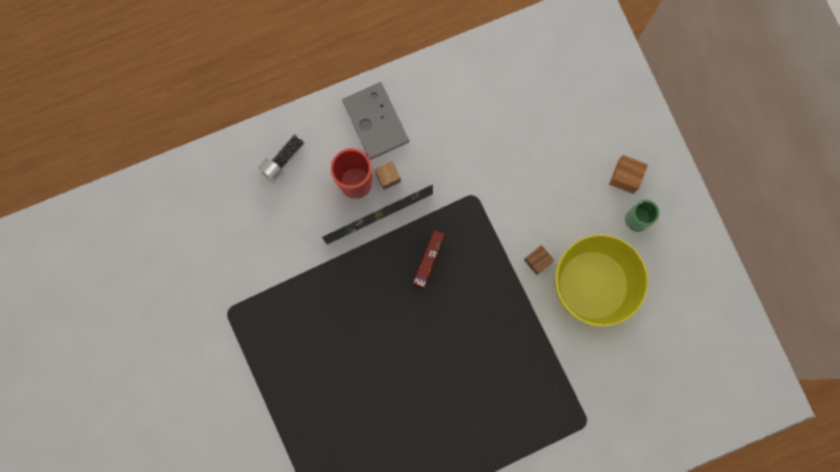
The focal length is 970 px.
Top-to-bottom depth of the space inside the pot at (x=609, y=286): 6.0 centimeters
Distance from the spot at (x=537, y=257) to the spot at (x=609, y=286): 10.0 centimeters
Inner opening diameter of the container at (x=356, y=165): 4.3 centimeters
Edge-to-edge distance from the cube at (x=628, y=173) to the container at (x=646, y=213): 1.7 centimeters
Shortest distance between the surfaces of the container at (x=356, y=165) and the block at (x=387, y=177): 0.5 centimeters
